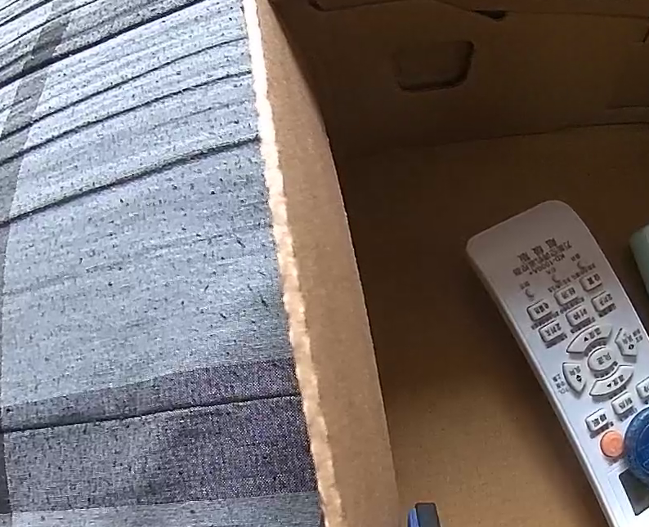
line length the grey plaid cloth seen at (16, 235) to the surface at (402, 84): 216 millimetres.
the surface at (158, 319) range from camera: 213 millimetres.
depth to the grey plaid cloth seen at (16, 235): 249 millimetres.
farther item, the surface at (189, 489) vs the surface at (346, 287): The surface at (189, 489).
proximity winner the surface at (481, 495) vs the surface at (433, 314): The surface at (481, 495).
the surface at (346, 287) distance from the surface at (158, 319): 130 millimetres.
3D distance between the surface at (433, 314) and the surface at (614, 5): 141 millimetres.
